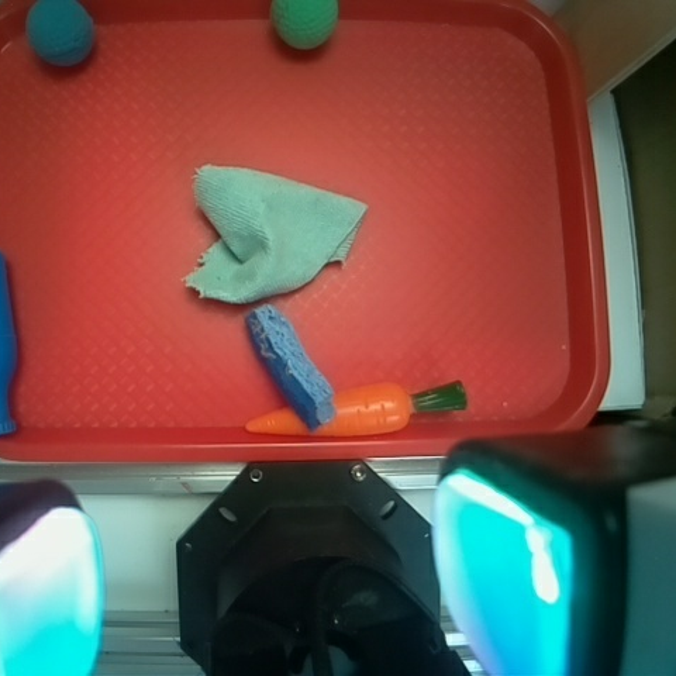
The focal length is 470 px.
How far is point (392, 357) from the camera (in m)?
0.29
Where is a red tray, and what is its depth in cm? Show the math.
Location: (547, 211)
Edges: (273, 31), (273, 458)
Span in pixels = 458 - 31 = 427 px
Physical span ≈ 27.4 cm
Depth = focal length * physical span / span in pixels = 470 * 27.4 / 427 = 30.2 cm
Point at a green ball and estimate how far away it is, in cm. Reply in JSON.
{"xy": [306, 21], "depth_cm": 27.2}
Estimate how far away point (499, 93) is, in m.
0.30
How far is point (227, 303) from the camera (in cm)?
28.9
